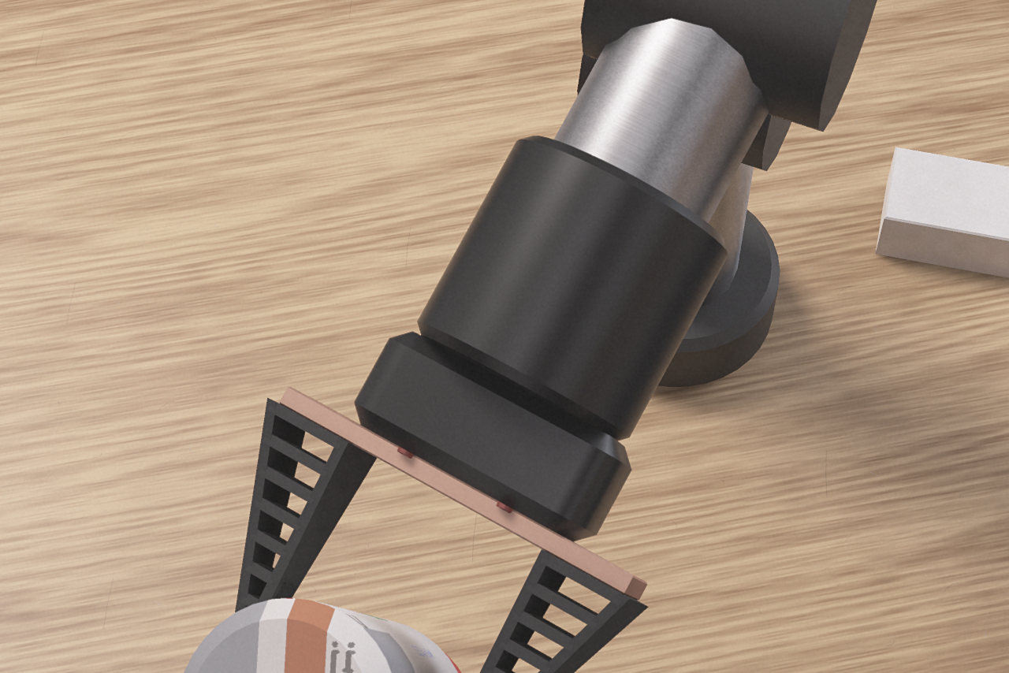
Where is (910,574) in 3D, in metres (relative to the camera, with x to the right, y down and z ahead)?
(0.166, 0.097, 0.919)

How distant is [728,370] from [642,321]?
1.112 ft

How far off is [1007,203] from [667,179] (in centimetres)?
39.4

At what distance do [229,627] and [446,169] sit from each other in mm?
452

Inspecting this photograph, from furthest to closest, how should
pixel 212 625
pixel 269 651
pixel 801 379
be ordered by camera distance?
pixel 801 379
pixel 212 625
pixel 269 651

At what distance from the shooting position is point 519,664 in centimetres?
89.5

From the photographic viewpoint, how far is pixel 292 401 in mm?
662

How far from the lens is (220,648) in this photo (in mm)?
611

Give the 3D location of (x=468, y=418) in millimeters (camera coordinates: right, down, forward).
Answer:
(-10, 24, 643)

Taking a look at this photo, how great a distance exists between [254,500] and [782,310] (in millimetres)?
390

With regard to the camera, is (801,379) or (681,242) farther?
(801,379)

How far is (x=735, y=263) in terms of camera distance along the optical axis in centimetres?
94.7

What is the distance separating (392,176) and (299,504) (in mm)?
177

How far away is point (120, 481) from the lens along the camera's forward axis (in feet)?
3.087

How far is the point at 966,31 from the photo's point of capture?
108.4cm

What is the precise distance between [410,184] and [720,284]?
166 mm

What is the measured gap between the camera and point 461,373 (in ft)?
2.122

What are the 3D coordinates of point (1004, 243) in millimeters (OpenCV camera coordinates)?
(219, -41, 982)

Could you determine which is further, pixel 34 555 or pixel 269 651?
pixel 34 555

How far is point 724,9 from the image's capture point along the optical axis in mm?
635

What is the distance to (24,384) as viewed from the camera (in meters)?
0.968

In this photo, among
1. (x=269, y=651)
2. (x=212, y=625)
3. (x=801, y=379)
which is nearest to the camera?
(x=269, y=651)

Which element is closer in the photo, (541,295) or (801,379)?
(541,295)
